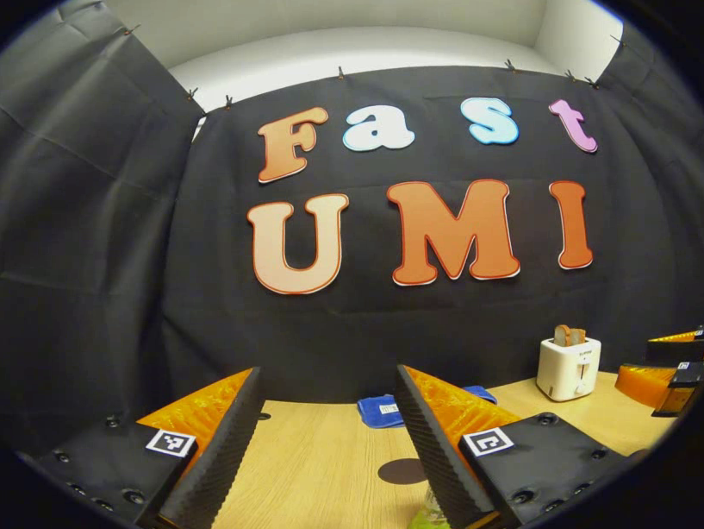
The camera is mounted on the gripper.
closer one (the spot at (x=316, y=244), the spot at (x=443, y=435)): The spot at (x=443, y=435).
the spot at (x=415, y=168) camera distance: 69 cm.
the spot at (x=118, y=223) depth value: 56 cm.
